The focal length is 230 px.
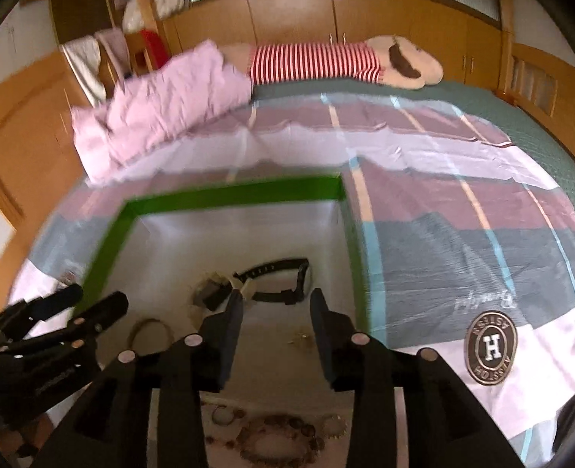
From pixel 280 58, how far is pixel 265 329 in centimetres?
91.3

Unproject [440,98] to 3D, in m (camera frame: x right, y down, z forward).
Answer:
(0.536, -0.468, 0.581)

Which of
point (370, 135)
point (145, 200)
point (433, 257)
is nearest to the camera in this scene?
point (433, 257)

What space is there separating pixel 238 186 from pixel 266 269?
0.090 meters

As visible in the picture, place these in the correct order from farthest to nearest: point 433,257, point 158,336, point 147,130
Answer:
point 147,130
point 433,257
point 158,336

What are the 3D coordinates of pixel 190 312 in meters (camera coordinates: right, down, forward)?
(-0.093, 0.075, 0.204)

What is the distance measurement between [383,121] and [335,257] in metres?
0.383

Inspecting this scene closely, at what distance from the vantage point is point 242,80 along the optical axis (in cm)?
55.2

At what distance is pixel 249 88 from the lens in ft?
1.865

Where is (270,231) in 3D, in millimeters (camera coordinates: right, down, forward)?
(-21, -3, 278)

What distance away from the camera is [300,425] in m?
0.142

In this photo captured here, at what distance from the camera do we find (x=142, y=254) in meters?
0.281

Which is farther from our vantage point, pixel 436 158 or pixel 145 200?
pixel 436 158

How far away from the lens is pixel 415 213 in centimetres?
26.4

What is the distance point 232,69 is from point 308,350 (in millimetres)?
704

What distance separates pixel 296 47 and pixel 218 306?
3.148 ft

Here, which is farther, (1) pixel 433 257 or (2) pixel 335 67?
(2) pixel 335 67

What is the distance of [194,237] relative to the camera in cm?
28.8

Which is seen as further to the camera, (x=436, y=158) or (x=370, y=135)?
(x=370, y=135)

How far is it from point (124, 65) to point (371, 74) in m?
0.934

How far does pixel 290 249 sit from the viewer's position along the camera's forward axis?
0.849 ft

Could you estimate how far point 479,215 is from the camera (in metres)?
0.253

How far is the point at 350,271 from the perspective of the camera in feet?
0.622
